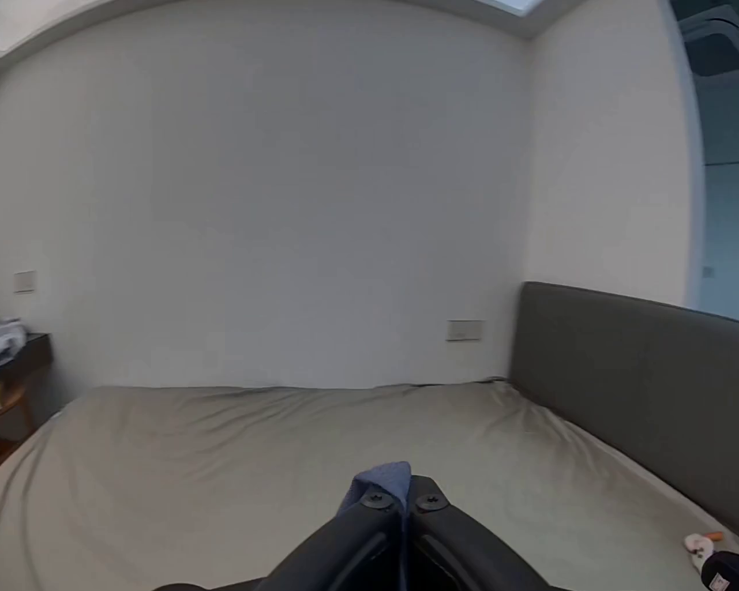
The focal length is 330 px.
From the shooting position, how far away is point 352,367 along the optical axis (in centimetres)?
137.2

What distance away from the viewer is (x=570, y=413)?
39.50 inches

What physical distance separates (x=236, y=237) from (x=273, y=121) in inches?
19.53

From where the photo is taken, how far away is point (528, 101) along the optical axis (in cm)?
135.8

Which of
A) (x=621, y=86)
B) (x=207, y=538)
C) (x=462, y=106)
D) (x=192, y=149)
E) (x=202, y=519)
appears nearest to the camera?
(x=207, y=538)

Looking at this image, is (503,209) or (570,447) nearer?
(570,447)

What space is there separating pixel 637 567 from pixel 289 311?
1373 mm

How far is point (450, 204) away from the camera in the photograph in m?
1.36

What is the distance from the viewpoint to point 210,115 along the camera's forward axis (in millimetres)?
1166

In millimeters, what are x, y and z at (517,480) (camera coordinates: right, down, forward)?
(390, 492, 720)

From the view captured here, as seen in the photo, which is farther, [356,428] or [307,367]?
[307,367]

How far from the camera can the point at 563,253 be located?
1195mm

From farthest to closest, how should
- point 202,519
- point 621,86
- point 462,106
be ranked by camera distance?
1. point 462,106
2. point 621,86
3. point 202,519

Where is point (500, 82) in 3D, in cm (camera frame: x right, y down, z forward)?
(60.0, -107.4, 132.9)

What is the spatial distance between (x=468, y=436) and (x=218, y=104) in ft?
5.28

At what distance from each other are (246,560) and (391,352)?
102.6cm

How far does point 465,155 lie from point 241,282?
1088 millimetres

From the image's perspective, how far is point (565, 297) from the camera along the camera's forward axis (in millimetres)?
1100

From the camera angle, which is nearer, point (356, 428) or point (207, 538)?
point (207, 538)

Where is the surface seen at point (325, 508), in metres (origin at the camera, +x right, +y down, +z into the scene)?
(-0.114, 0.476, 0.635)

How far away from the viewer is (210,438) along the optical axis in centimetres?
89.5

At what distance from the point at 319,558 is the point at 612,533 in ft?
2.71

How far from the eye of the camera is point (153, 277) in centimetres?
119.5
